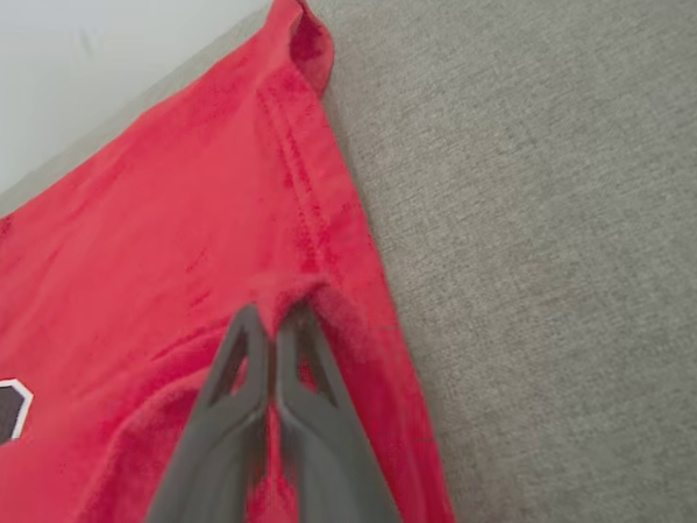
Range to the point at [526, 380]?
0.127 metres
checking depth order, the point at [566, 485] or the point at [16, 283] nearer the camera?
The point at [566, 485]
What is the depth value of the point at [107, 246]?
0.234 metres
